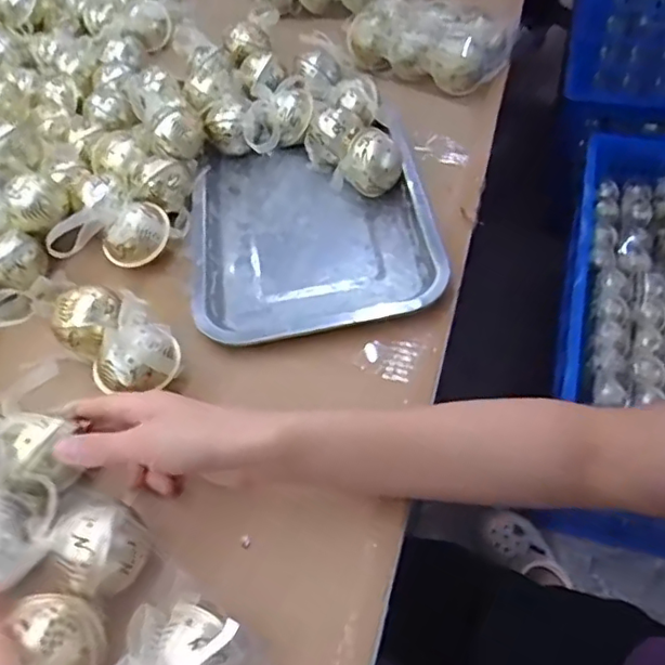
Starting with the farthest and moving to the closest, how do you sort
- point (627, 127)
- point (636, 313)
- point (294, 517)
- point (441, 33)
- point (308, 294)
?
point (627, 127) → point (636, 313) → point (441, 33) → point (308, 294) → point (294, 517)

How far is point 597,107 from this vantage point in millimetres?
1346

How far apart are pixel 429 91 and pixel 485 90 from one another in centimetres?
6.4

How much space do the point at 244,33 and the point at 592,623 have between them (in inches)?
29.35

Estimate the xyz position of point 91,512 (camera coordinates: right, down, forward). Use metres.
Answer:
(-0.140, 0.105, 0.380)

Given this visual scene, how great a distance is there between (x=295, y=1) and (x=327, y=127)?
1.141ft

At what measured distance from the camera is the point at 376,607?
38.2 cm

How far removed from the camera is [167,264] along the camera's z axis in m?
0.585

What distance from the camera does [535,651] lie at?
2.025 ft

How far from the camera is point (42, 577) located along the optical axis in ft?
1.273

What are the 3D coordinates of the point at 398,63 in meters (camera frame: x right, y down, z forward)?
(0.076, -0.310, 0.714)

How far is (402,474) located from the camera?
391 mm

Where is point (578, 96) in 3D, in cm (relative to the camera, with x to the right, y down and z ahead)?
(54.6, -52.1, 134.8)

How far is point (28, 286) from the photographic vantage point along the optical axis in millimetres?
556

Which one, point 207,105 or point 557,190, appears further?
point 557,190

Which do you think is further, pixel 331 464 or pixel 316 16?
pixel 316 16

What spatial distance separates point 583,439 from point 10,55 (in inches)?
29.39

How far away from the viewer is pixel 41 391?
499 mm

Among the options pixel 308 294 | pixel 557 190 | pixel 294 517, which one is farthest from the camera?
pixel 557 190

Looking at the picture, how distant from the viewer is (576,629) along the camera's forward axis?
0.617 metres

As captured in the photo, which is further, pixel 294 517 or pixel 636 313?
pixel 636 313

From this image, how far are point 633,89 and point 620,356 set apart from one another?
660mm

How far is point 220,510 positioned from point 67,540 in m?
0.095
